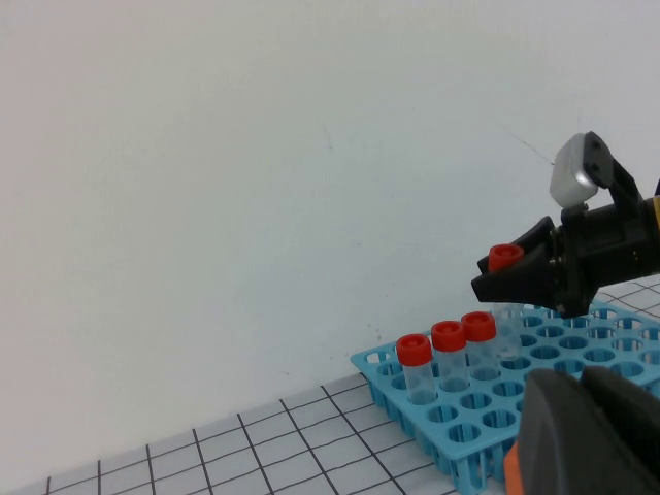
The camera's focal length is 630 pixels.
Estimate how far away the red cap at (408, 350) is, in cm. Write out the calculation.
Physical span ~ 2.8 cm
Edges: (396, 350), (431, 350)
Span in the image = 431 - 396 = 35 px
Distance from the camera = focal length * physical span / span in the image = 630 * 2.8 / 35 = 50.4 cm
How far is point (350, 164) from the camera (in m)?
0.62
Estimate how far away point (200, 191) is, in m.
0.58
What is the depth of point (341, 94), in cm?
60.4
